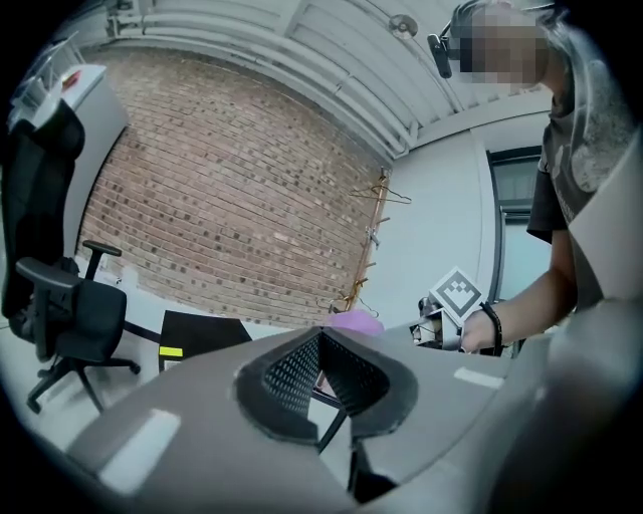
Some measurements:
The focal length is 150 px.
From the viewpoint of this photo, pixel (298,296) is 1.3 m away.
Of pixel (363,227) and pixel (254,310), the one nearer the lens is pixel (254,310).
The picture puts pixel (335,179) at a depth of 1.3 m.
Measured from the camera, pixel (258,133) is 1.0 m away.
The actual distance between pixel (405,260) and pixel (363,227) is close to 0.5 m.
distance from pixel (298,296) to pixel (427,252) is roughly 1.1 m
